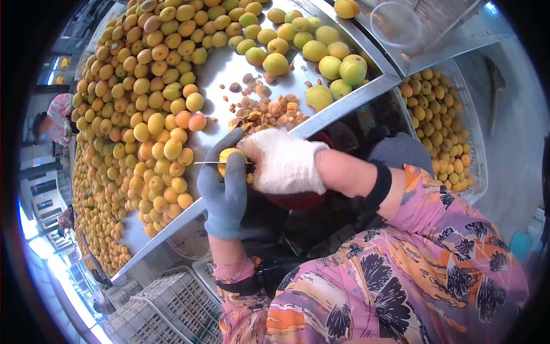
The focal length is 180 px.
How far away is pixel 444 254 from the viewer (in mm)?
120

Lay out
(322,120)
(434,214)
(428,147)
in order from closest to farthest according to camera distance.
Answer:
1. (434,214)
2. (322,120)
3. (428,147)

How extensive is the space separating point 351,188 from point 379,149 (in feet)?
0.520

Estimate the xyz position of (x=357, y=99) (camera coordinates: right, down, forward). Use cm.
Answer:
(11.1, -12.4, 24.3)

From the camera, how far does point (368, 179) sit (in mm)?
178

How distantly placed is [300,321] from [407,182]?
0.221 m

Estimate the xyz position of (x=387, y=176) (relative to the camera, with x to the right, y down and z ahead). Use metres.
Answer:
(0.119, -0.001, 0.187)

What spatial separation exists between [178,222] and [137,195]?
214 millimetres

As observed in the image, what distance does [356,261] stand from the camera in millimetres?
209

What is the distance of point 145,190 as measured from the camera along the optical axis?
35.2 centimetres

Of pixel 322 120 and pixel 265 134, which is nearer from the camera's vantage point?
pixel 265 134

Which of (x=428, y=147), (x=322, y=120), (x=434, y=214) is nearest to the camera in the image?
(x=434, y=214)

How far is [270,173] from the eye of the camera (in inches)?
7.44

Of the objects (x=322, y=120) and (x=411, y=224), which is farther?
(x=322, y=120)

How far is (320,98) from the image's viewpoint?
0.877ft

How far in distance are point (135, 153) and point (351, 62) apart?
0.562 metres

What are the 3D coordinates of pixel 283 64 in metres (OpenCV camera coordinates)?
(-0.007, -0.206, 0.275)

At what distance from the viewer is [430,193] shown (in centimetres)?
16.6

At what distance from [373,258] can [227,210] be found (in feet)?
0.661

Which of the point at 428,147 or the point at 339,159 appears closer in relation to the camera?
the point at 339,159

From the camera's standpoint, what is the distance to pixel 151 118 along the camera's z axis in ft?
0.997

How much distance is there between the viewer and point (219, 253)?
9.38 inches

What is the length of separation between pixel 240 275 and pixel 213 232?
0.085 metres
